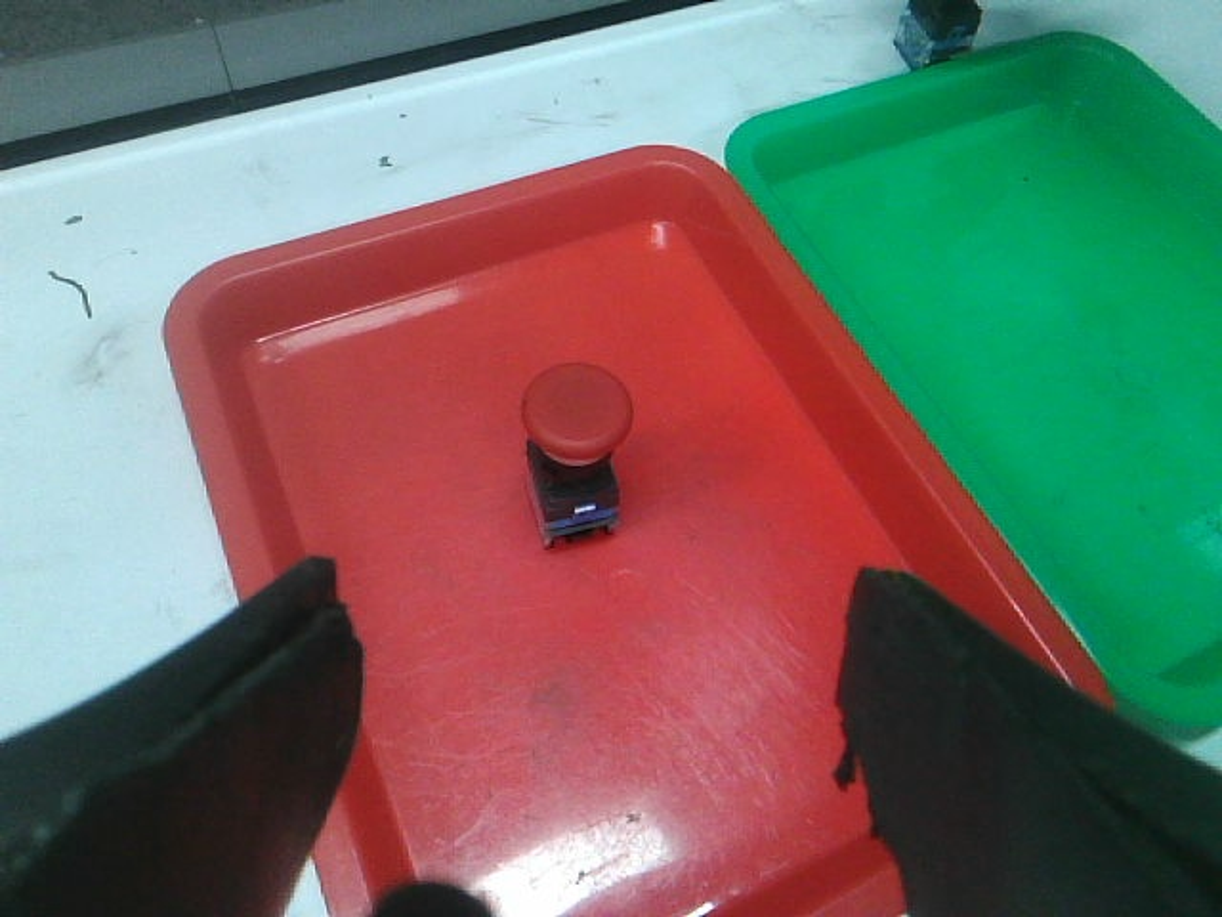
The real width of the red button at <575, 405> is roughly 3.7 centimetres.
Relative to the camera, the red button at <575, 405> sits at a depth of 31.6 centimetres.
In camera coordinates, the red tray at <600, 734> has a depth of 33.0 centimetres.
